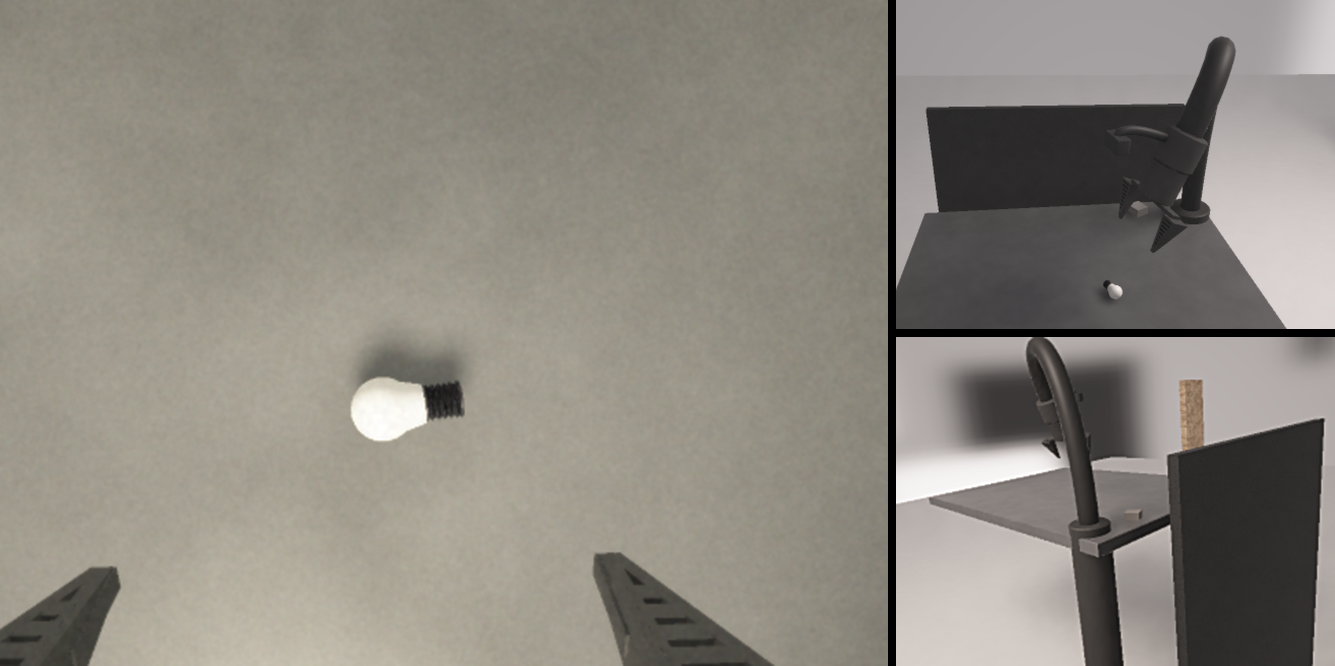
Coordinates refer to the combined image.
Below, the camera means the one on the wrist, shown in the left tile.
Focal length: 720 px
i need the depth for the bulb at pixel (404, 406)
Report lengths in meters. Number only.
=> 0.252
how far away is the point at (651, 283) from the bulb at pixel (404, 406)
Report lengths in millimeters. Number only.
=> 110
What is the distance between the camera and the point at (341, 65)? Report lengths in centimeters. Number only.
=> 27.6
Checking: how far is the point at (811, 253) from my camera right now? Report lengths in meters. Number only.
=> 0.294
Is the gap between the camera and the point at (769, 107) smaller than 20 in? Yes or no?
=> yes
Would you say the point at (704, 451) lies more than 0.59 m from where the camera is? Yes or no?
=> no
